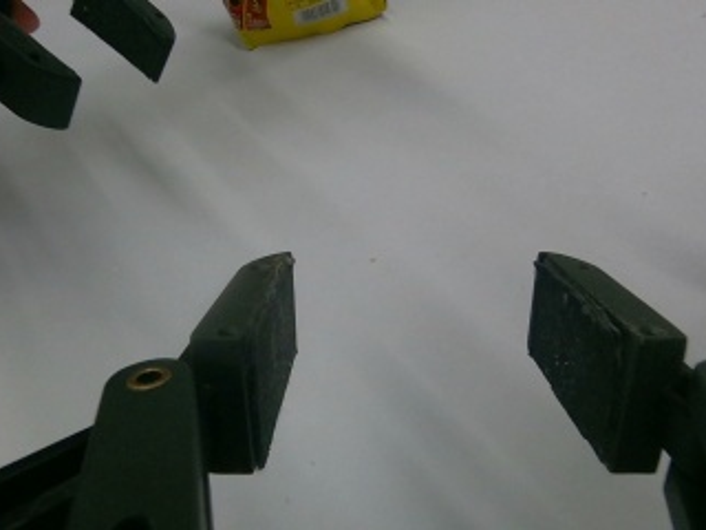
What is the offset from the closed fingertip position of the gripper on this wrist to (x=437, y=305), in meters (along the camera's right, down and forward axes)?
(0.018, 0.007, 0.068)

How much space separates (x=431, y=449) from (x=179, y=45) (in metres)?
0.323

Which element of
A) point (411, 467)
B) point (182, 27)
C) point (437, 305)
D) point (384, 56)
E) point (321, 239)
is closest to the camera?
point (411, 467)

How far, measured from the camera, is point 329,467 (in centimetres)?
15.4

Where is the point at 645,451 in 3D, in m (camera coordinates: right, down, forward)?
(0.047, 0.030, 0.074)

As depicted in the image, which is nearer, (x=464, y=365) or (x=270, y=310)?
(x=270, y=310)

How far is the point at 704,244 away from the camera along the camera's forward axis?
171 millimetres

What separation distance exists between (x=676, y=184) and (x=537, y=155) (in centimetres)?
5.7

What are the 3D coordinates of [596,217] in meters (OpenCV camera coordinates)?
(0.098, -0.019, 0.187)

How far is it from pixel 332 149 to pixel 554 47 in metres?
0.138

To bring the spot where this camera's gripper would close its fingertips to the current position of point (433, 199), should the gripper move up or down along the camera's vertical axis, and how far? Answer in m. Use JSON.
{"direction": "up", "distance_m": 0.037}

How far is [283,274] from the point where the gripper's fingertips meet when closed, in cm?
3.4

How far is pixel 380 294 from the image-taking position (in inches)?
7.40

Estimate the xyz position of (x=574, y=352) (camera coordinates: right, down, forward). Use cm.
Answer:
(4.0, 1.6, 8.5)

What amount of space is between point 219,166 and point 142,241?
0.181 feet

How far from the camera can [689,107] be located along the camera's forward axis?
0.700 feet

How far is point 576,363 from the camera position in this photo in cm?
8.4

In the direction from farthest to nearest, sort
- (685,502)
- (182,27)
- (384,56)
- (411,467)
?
(182,27) > (384,56) > (411,467) > (685,502)

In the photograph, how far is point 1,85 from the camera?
0.179 metres

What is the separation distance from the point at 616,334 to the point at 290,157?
200 millimetres

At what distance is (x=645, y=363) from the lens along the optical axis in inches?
2.76

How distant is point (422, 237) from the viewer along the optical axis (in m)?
0.200

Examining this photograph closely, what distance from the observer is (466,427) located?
0.152 m

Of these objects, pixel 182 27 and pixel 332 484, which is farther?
pixel 182 27

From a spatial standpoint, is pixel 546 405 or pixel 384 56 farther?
pixel 384 56

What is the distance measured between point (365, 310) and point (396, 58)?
172 mm

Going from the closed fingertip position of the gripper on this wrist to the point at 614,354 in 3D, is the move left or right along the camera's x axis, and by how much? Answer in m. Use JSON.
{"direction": "right", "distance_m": 0.027}
